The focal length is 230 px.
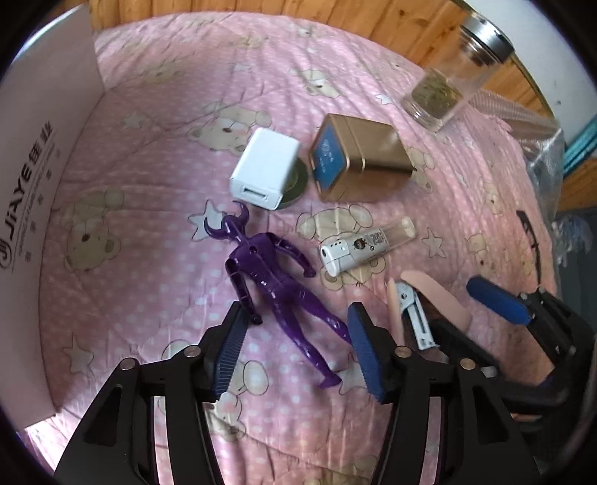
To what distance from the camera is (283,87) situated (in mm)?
187

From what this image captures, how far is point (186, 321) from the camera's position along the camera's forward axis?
111 mm

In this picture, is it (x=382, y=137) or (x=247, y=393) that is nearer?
(x=247, y=393)

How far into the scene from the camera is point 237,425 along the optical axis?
0.099 m

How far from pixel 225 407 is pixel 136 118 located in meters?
0.224

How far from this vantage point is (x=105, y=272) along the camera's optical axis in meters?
0.104

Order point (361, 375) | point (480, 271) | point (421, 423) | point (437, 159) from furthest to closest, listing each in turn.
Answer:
point (437, 159)
point (480, 271)
point (361, 375)
point (421, 423)

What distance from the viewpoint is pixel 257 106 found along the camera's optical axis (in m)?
0.170

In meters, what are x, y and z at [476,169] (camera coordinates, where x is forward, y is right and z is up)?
(0.249, 0.269, 0.116)

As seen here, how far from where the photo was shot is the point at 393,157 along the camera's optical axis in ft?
0.417

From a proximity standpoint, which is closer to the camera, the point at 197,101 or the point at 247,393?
the point at 247,393

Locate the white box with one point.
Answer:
(40, 194)

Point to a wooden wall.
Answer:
(335, 22)

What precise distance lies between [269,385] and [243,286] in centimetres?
5.8

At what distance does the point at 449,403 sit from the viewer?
0.053m

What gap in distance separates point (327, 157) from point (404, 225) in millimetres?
81

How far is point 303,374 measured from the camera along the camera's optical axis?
0.118 m

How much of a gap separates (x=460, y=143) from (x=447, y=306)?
0.291 metres

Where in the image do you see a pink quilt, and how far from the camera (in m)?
[156, 157], 0.134 m

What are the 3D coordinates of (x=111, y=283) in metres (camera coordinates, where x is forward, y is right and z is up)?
(0.103, -0.109, -0.021)
